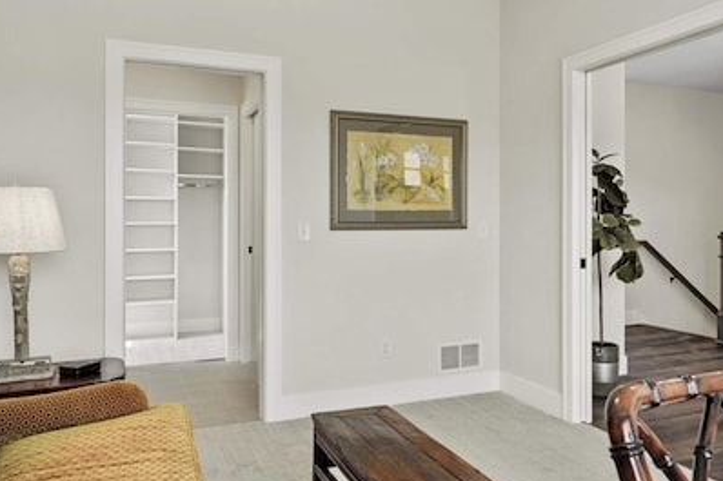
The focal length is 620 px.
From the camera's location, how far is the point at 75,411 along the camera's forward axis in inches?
82.4

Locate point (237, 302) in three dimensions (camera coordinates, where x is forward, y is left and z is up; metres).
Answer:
(5.21, 1.01, -0.50)

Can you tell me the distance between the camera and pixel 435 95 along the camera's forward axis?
4.02 meters

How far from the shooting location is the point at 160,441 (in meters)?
1.89

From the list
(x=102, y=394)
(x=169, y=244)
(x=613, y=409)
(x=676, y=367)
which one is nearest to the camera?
(x=613, y=409)

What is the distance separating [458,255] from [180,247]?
3145 millimetres

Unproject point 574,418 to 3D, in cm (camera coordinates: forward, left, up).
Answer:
(357, -123, -102)

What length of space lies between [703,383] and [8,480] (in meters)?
1.59

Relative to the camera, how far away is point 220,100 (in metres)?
5.22

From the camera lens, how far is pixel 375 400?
394 centimetres

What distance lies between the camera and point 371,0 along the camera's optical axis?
3844 millimetres

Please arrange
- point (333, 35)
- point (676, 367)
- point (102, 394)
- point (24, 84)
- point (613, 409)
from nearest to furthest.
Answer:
point (613, 409) → point (102, 394) → point (24, 84) → point (333, 35) → point (676, 367)

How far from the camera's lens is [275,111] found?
143 inches

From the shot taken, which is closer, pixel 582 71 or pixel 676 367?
pixel 582 71

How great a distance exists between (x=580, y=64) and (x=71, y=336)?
10.2 feet

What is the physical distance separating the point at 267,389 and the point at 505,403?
4.86 feet

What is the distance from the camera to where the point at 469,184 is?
4.13m

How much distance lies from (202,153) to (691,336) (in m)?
5.32

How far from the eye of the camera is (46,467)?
168 centimetres

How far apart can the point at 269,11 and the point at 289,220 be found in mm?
1231

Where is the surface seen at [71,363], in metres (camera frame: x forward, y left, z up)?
(2.69, 1.20, -0.51)

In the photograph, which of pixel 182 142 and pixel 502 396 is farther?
pixel 182 142

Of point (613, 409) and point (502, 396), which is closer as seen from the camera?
point (613, 409)
